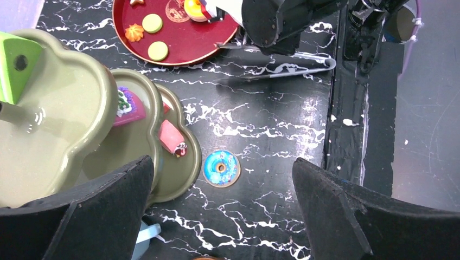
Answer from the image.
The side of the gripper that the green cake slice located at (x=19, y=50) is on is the left.
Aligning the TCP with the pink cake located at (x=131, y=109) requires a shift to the left.
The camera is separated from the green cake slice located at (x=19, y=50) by 236 millimetres.
